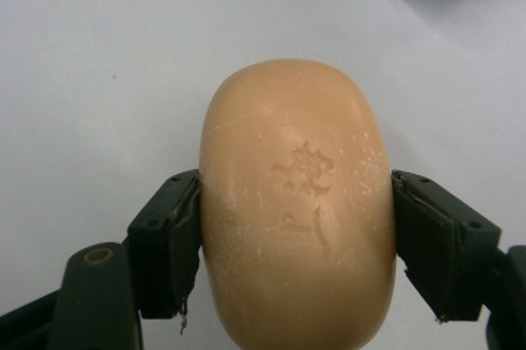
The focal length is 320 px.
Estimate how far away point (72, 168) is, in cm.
17.3
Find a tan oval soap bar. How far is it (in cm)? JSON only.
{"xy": [298, 226], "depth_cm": 7.5}
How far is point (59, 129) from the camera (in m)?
0.176
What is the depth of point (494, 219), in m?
0.188
